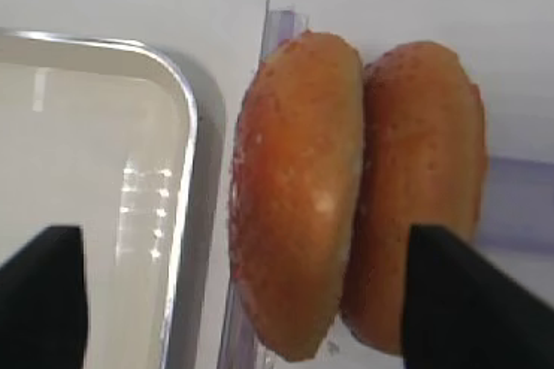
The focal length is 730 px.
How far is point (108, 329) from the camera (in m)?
0.284
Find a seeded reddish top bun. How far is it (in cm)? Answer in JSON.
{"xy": [299, 130], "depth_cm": 17.6}
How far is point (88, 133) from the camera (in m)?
0.291
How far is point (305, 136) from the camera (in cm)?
17.5
